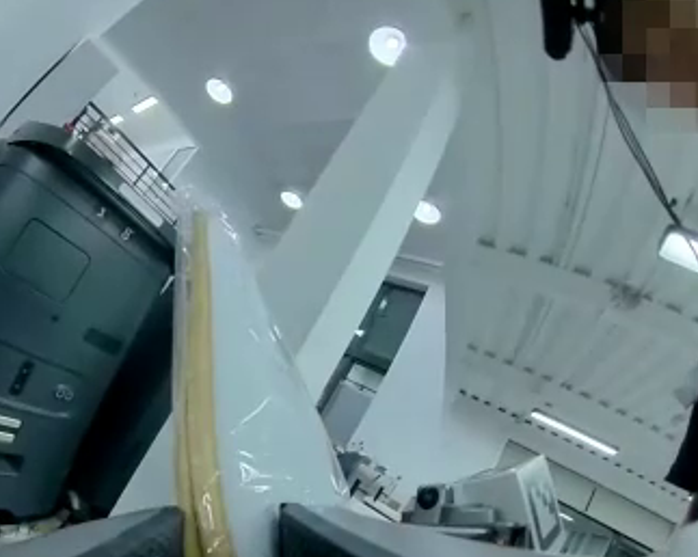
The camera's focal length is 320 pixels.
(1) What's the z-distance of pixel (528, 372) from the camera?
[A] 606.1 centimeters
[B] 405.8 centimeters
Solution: B
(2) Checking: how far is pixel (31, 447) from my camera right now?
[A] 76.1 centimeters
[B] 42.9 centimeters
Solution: B
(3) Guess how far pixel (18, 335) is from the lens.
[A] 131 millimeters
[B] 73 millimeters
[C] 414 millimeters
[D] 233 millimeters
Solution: C
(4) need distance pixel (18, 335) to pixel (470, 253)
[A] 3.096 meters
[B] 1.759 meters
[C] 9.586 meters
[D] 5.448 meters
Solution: A
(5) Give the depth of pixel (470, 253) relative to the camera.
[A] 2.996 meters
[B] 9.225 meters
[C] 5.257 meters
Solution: A
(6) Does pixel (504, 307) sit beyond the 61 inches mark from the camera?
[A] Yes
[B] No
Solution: A
